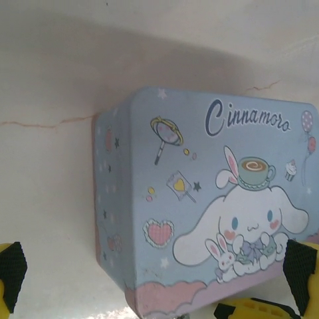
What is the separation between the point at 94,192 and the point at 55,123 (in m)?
0.059

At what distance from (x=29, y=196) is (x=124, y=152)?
84mm

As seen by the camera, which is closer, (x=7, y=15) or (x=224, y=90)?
(x=7, y=15)

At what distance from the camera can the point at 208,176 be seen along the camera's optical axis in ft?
0.516

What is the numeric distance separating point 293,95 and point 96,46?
25.2 centimetres

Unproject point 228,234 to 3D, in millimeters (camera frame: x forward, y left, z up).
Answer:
(165, -43, -47)

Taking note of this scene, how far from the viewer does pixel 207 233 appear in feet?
0.514

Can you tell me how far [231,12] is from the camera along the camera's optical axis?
0.901 ft

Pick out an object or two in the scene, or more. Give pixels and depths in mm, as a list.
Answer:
- pale blue cartoon tin (201, 200): 154 mm

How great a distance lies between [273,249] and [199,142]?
100mm

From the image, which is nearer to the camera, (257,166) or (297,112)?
(257,166)

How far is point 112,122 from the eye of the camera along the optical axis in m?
0.161

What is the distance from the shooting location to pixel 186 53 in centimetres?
24.4

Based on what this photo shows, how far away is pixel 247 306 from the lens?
10.00 inches

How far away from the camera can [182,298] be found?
0.148 metres

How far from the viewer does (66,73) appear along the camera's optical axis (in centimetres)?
18.8

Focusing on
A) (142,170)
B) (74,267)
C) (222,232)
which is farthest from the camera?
(74,267)

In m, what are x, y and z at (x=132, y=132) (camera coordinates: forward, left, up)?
(0.133, 0.014, 0.014)
